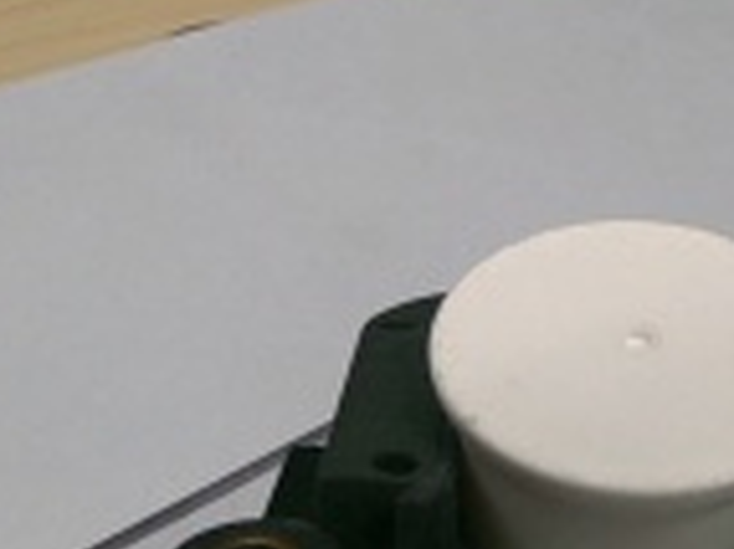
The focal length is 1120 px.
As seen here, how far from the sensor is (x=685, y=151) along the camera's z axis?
337mm

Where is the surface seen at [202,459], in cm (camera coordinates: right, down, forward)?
(-3.5, 4.0, 24.5)

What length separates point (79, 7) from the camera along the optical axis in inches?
16.82

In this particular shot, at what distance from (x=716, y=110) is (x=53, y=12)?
0.235m

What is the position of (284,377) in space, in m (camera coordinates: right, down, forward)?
(-0.018, 0.024, 0.264)

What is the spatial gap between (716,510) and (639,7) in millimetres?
349

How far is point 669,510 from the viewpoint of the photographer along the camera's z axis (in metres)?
0.079

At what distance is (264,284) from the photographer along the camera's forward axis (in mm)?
287

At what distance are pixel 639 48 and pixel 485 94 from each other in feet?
0.212

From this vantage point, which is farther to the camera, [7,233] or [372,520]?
[7,233]

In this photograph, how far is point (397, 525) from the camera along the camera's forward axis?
79 mm

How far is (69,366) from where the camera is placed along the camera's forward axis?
0.265m

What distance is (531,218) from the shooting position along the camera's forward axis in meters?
0.309

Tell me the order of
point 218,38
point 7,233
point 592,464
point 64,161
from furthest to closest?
1. point 218,38
2. point 64,161
3. point 7,233
4. point 592,464

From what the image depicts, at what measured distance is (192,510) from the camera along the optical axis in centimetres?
23.5

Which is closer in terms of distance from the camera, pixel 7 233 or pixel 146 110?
pixel 7 233

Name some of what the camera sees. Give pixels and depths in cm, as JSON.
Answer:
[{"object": "white tube", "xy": [633, 541], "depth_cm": 8.1}]
